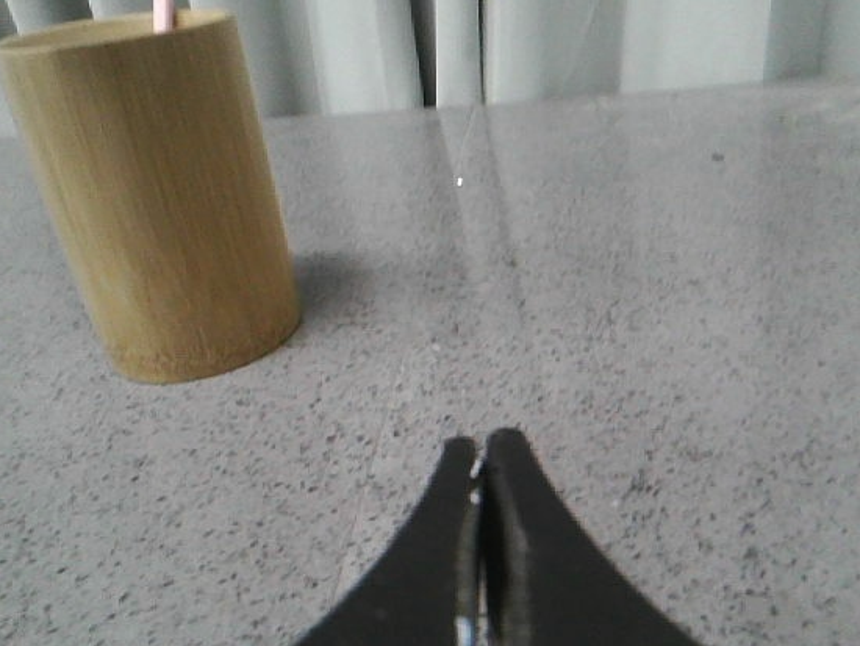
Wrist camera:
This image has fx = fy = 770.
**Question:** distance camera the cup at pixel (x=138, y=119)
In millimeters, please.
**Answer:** About 254mm.

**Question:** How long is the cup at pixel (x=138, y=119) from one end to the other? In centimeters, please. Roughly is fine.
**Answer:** About 15cm.

